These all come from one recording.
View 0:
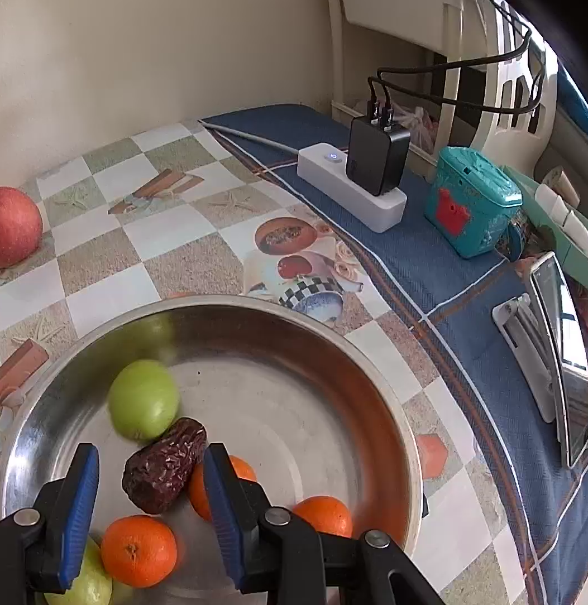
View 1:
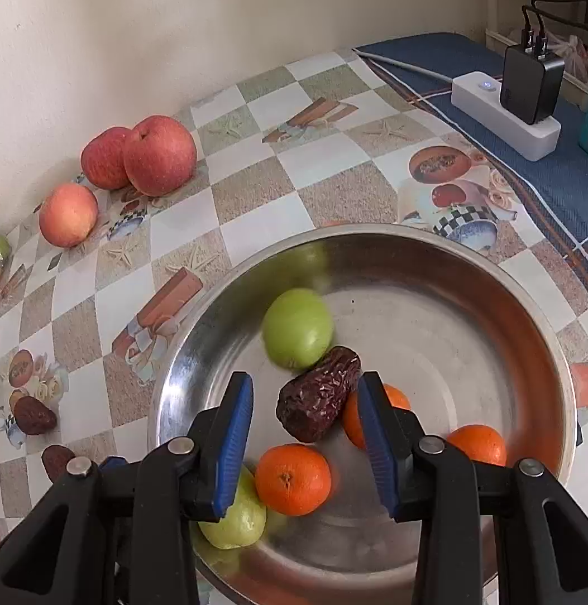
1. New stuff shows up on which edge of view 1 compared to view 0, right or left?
Left
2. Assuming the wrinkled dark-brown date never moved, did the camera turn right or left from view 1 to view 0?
Right
